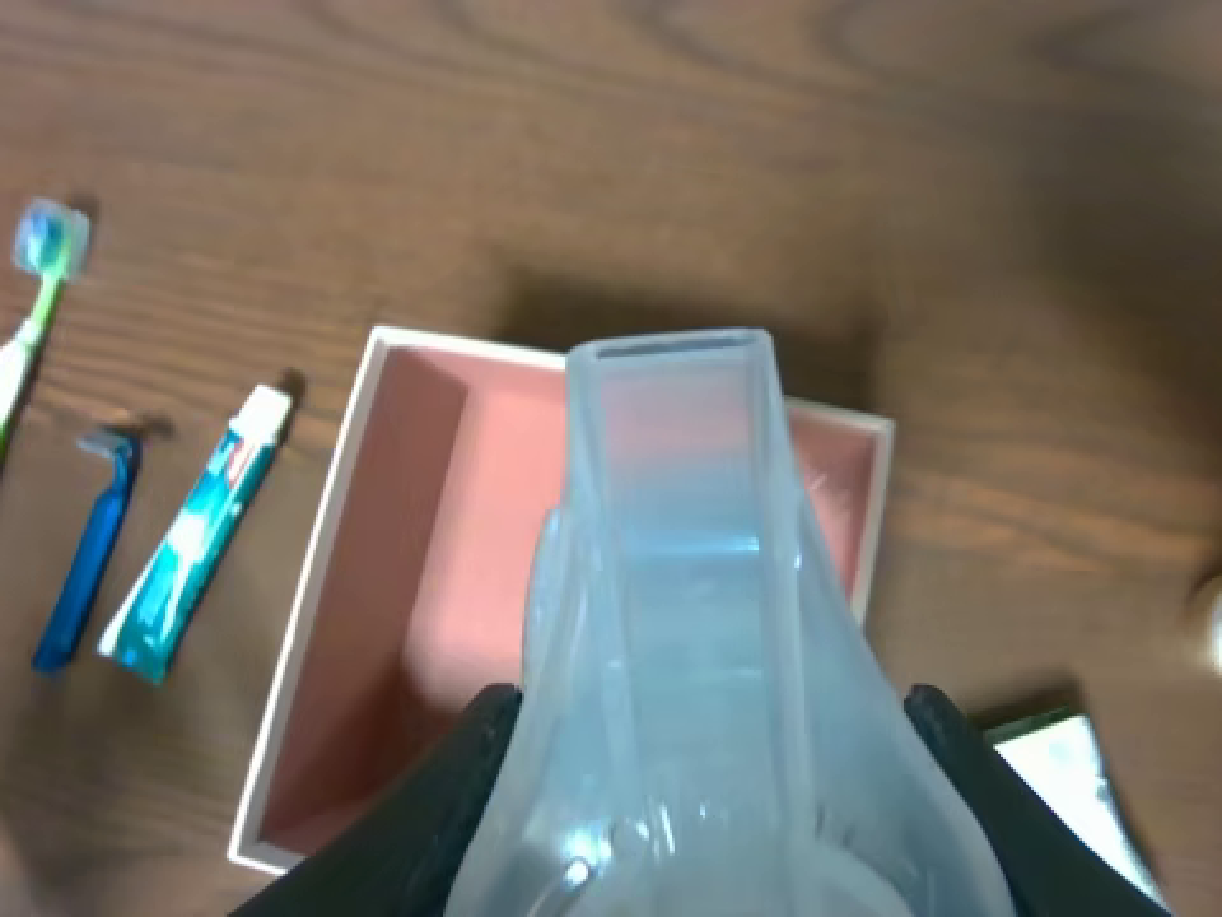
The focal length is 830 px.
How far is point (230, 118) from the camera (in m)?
0.422
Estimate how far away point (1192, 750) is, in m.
0.334
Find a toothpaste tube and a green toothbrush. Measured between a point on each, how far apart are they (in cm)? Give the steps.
Toothpaste tube: pixel (154, 615), depth ~ 37.0 cm
Green toothbrush: pixel (52, 233), depth ~ 40.7 cm
Offset in the image plane ~ 19.8 cm
Depth offset = 40.7 - 37.0 = 3.7 cm
Straight-line distance = sqrt(offset in the image plane**2 + depth offset**2) = sqrt(19.8**2 + 3.7**2) = 20.1 cm
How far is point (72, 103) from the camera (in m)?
0.433
